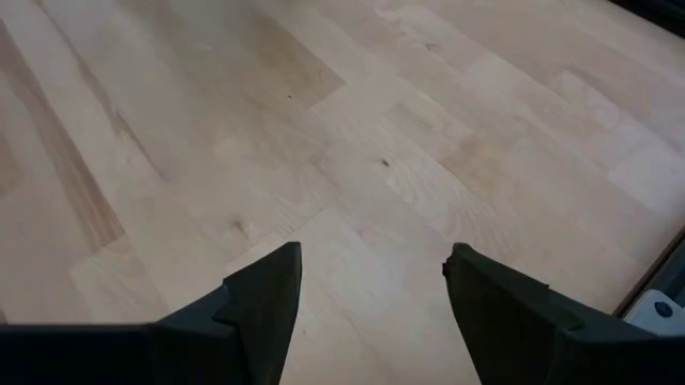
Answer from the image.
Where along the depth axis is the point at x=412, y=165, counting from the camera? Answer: 29.6 centimeters
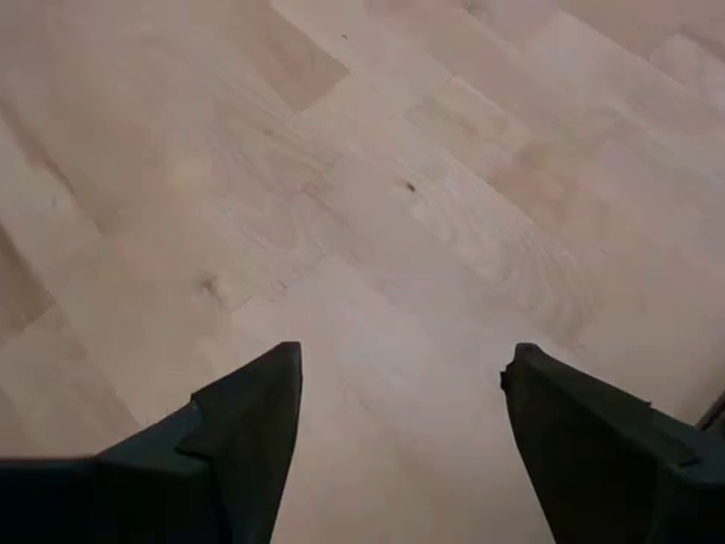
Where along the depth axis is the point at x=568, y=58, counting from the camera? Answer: 32.4 centimeters
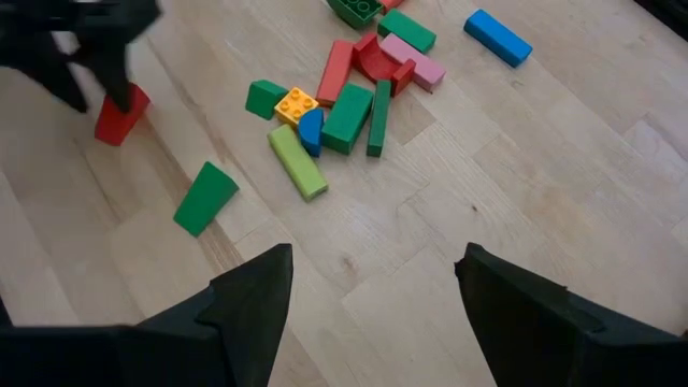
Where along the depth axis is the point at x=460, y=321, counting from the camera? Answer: 30.0 centimeters
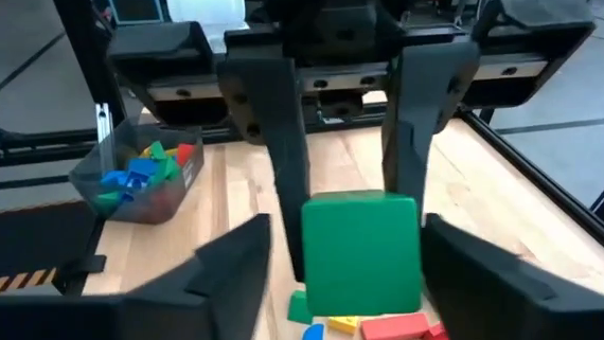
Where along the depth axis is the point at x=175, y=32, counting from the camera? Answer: 13.3 centimeters
